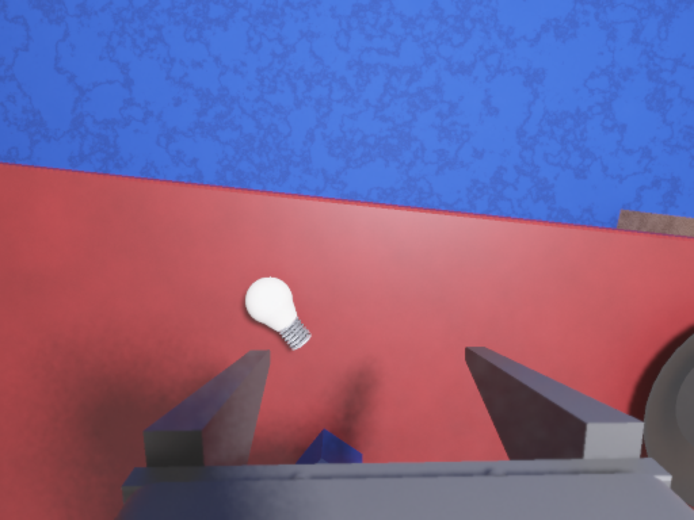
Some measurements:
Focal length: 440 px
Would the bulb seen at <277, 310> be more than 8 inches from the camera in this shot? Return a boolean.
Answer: True
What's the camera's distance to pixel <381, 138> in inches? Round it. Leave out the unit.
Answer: 35
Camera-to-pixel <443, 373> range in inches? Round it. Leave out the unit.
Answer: 13
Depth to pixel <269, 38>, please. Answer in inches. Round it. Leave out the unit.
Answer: 34
